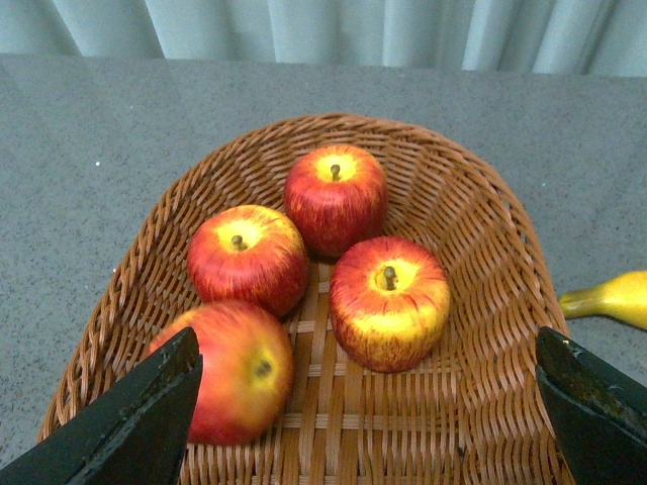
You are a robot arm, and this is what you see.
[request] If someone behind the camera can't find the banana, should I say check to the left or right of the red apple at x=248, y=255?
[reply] right
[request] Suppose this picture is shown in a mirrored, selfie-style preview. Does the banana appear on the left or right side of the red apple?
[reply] left
